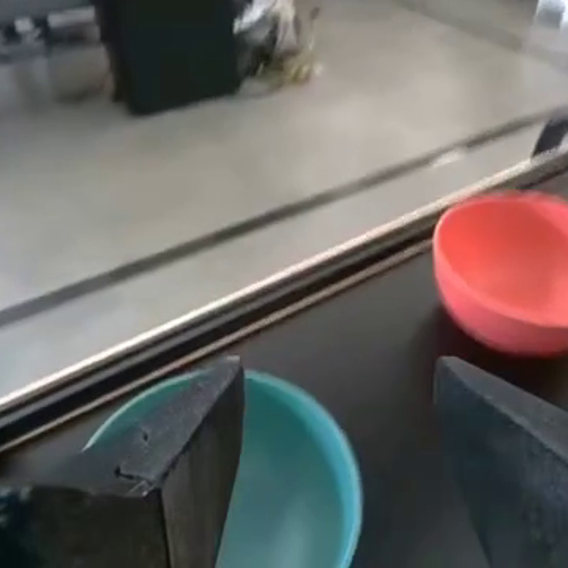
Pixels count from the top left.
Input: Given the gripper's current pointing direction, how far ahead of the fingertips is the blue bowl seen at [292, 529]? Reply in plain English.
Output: 144 millimetres.
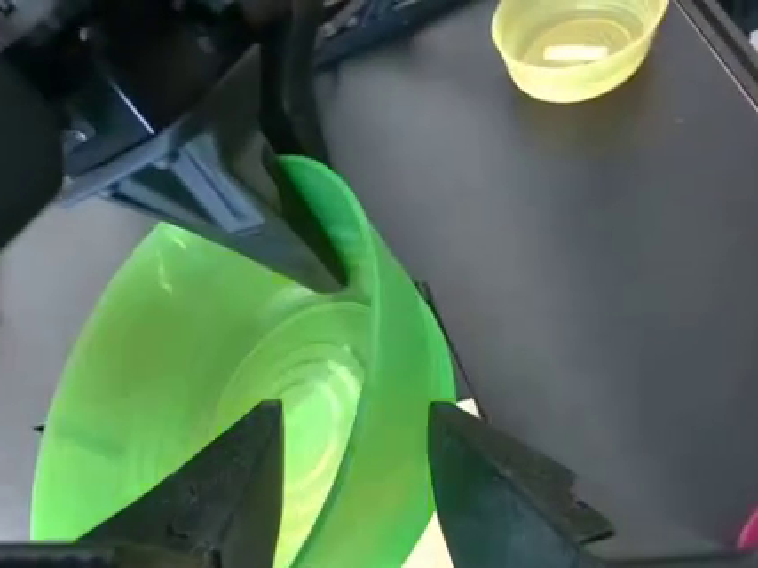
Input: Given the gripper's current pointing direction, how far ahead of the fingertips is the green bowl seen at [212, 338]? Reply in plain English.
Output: 66 millimetres.
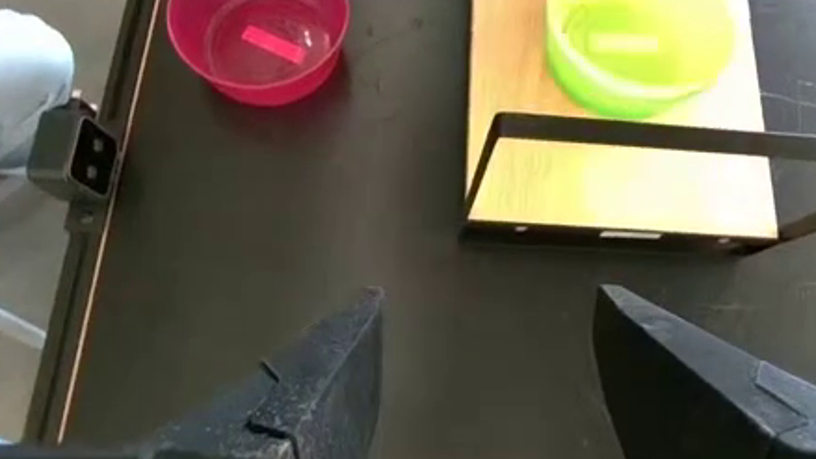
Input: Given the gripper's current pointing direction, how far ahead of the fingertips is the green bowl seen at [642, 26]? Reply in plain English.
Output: 329 millimetres.
